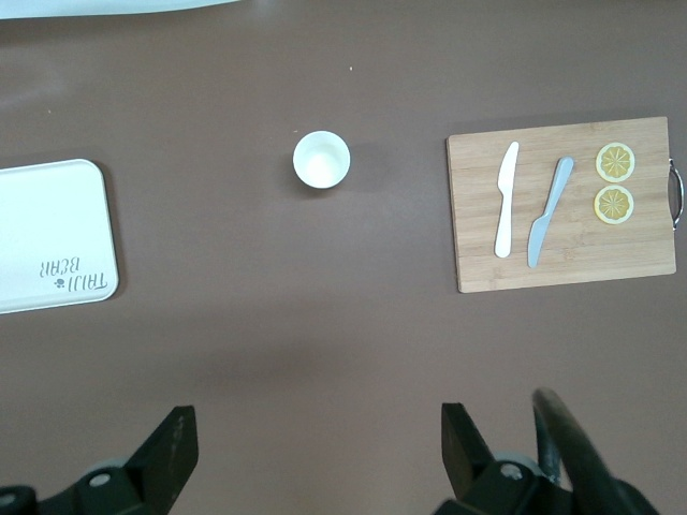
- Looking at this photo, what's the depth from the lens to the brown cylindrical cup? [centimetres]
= Can't see any brown cylindrical cup
